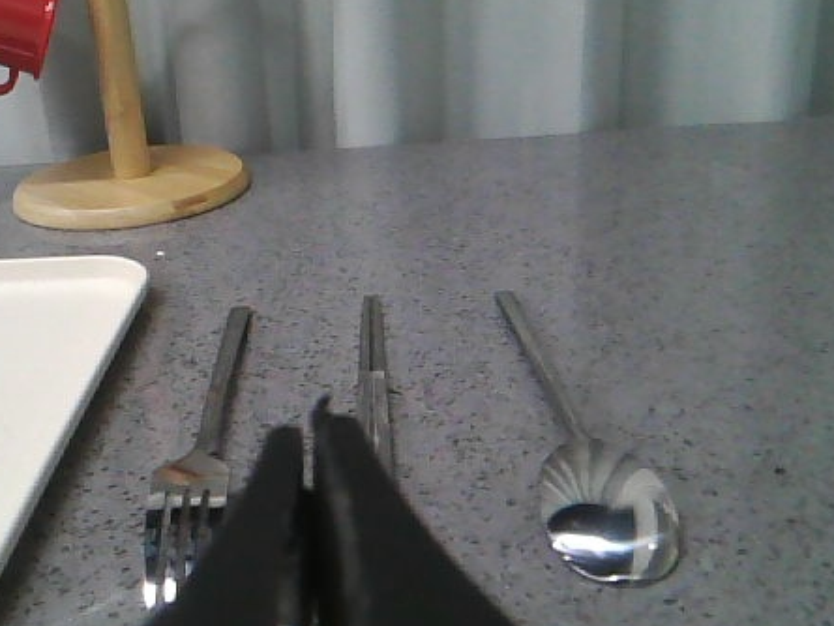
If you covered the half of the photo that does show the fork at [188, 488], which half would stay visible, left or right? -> Right
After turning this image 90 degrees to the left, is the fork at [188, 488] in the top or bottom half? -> Bottom
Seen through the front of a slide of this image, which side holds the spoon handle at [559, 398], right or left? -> Right
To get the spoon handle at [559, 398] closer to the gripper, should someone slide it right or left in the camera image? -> Left
